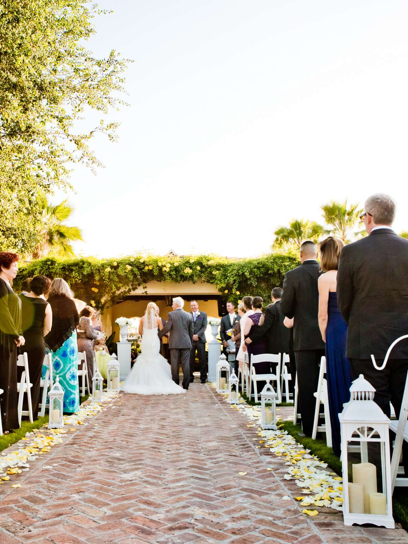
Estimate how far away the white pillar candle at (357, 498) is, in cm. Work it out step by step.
Opposite edges: (355, 483), (357, 513)
Actual span: about 18.1 cm
Apparent span = sqrt((357 - 355)^2 + (513 - 483)^2) = 30 px
Focal length: about 540 px
Distance from the camera = focal length * actual span / apparent span = 540 * 18.1 / 30 = 325.8 cm
